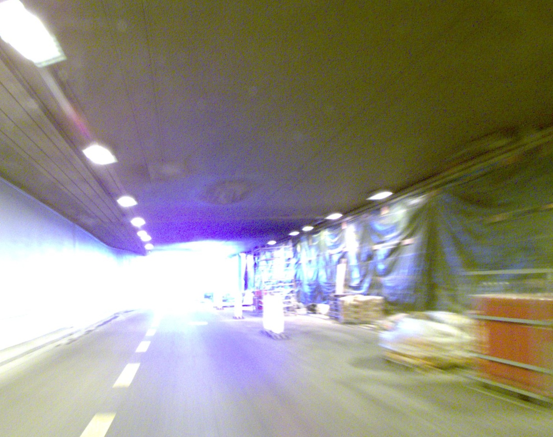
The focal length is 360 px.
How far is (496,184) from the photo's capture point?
9.94 m

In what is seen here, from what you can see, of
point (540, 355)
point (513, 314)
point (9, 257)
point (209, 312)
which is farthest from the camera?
point (209, 312)

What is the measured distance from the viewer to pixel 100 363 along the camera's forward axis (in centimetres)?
679

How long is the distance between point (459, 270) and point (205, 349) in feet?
22.5

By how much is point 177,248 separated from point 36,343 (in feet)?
55.4

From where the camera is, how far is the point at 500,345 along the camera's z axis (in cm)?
509

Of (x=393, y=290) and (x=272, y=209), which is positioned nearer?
(x=393, y=290)

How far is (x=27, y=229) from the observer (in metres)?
9.11

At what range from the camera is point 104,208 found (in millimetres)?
11268

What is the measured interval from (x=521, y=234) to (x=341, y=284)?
27.0 feet

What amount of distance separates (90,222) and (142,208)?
127 inches

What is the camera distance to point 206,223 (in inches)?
634

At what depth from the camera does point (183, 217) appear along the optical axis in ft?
46.5

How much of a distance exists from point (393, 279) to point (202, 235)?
34.9 ft

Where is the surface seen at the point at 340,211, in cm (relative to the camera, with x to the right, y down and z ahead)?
(237, -19, 1596)

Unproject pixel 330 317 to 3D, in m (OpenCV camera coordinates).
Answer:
(2.10, 4.06, 15.21)

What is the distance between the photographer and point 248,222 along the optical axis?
1656 cm

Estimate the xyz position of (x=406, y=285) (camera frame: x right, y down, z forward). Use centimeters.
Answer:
(391, 218, 1242)

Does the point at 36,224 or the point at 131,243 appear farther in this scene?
the point at 131,243

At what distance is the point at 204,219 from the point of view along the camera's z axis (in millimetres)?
14750

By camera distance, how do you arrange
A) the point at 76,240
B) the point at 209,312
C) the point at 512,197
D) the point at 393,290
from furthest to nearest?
the point at 209,312
the point at 76,240
the point at 393,290
the point at 512,197

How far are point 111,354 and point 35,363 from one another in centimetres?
180

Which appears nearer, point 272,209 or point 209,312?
point 272,209
